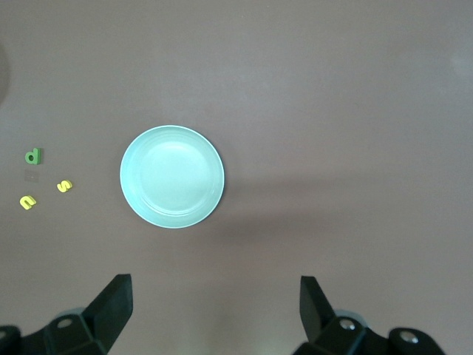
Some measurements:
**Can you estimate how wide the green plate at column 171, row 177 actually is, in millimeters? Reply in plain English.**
Side to side, the width of the green plate at column 171, row 177 is about 202 millimeters.

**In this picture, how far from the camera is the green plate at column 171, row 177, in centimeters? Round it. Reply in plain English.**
In camera coordinates, the green plate at column 171, row 177 has a depth of 56 centimeters.

